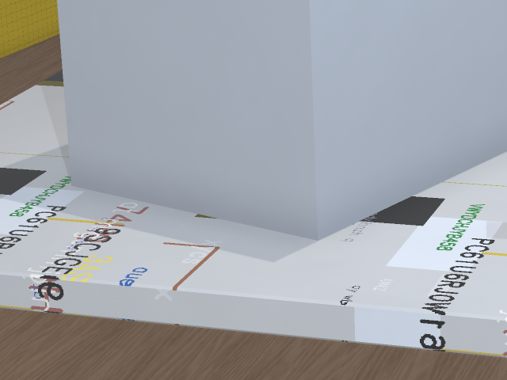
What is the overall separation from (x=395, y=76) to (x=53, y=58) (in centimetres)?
328.6

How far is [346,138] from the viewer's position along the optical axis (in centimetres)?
140.5

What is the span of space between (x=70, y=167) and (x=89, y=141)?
0.04 meters

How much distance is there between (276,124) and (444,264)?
0.17 m

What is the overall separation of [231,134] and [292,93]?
0.243 feet

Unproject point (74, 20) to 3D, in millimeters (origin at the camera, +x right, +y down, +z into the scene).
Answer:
(-145, -138, 1500)

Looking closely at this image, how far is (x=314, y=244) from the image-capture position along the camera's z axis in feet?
4.56

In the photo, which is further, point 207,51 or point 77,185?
point 77,185

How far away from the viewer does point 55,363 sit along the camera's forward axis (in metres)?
2.79

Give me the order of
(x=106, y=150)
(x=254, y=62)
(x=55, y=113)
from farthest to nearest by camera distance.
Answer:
(x=55, y=113)
(x=106, y=150)
(x=254, y=62)

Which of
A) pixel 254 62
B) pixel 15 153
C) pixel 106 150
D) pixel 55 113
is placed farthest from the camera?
pixel 55 113

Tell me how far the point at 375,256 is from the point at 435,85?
196 mm

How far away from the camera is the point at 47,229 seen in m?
1.45

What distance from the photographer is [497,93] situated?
1567 mm

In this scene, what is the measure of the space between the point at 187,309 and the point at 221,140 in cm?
17.1

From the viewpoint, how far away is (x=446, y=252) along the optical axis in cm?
136.0

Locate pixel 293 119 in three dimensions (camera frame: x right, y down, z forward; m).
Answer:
(0.030, -0.053, 1.381)

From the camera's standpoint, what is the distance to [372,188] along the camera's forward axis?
4.737 ft

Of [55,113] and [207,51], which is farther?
[55,113]

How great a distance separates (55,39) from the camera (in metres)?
4.86

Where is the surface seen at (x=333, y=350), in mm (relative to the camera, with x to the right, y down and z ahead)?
(122, 242, 2793)

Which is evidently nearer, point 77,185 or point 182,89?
point 182,89

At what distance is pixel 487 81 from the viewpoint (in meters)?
1.55
